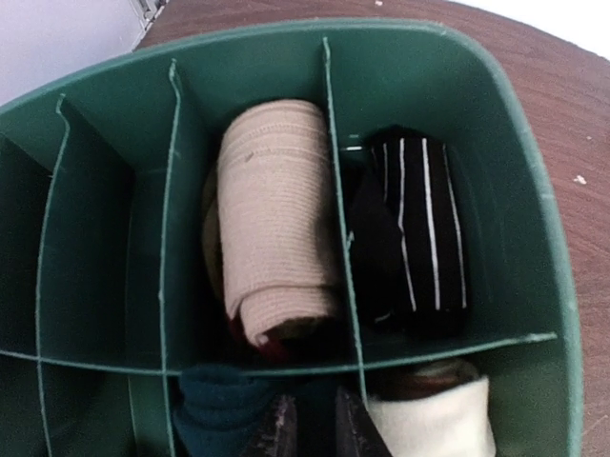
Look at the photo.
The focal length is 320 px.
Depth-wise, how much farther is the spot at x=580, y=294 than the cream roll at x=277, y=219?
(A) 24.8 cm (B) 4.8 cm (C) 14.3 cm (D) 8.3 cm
B
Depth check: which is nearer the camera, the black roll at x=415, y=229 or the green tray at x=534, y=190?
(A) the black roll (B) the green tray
B
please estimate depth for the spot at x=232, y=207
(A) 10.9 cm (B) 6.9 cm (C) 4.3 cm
A
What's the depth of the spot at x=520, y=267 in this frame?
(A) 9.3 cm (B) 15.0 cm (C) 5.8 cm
A
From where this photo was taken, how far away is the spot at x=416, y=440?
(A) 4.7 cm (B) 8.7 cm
B
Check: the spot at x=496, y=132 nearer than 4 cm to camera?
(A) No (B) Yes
A
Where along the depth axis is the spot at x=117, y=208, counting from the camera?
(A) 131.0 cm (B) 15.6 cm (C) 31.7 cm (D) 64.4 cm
B
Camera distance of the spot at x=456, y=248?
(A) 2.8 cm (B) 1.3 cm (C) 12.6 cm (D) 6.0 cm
C
